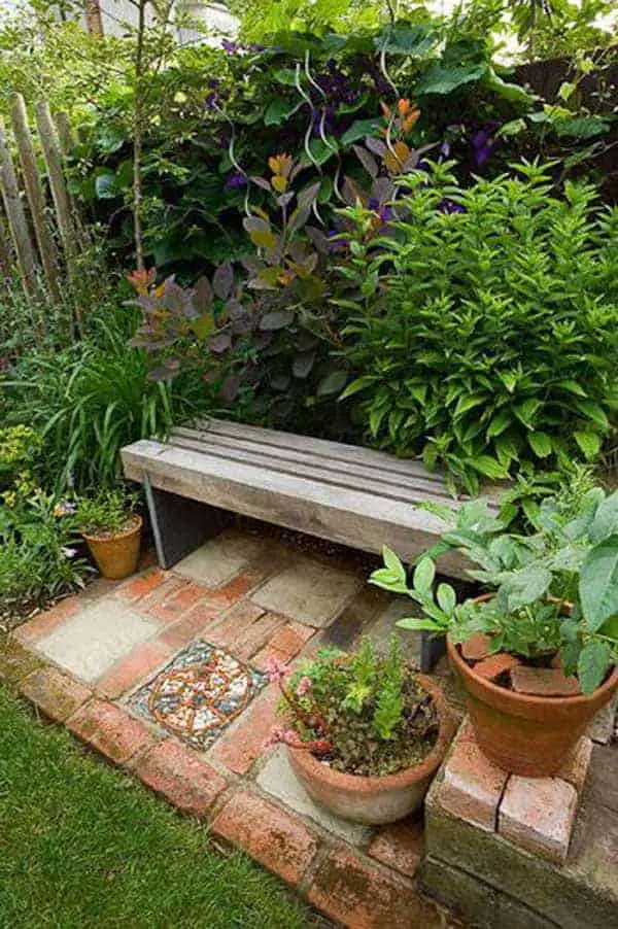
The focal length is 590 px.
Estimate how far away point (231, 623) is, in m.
2.012
